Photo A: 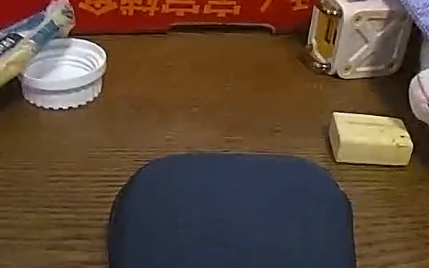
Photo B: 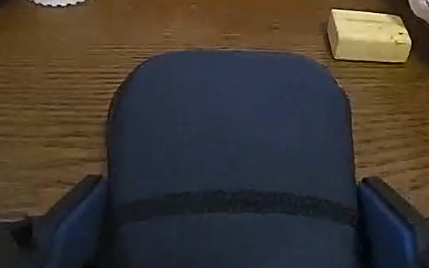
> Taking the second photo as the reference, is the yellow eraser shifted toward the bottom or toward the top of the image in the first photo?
Toward the bottom
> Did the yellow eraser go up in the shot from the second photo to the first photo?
No
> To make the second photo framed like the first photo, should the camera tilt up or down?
Up
